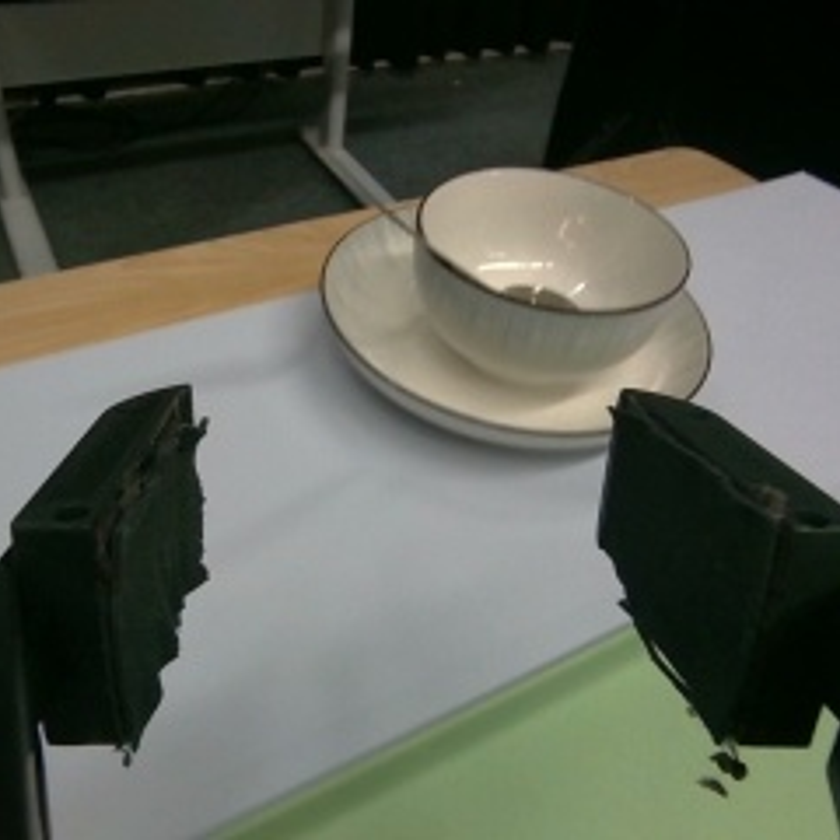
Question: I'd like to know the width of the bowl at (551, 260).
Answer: about 0.111 meters

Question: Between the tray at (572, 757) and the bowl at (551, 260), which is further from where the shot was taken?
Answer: the bowl

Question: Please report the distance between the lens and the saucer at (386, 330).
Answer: about 0.368 meters

